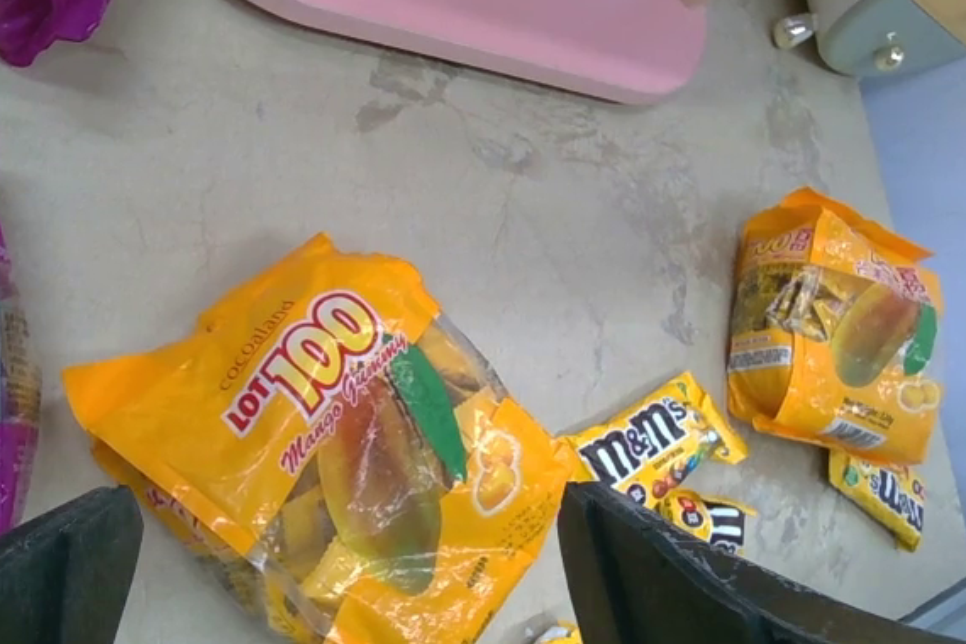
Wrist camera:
[request] Which way, right or left, should the robot turn its wrist to bring the magenta bag at pixel (21, 5) to the middle of the picture? Format: JSON
[reply] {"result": "left"}
[request] Which way, left or right, should the robot turn its wrist to bring the magenta bag at pixel (21, 5) to the middle of the picture? Format: JSON
[reply] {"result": "left"}
[request] Ignoring the half of the frame that the packet at pixel (834, 387) is in, which half remains to look at, left or right? Format: JSON
[reply] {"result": "left"}
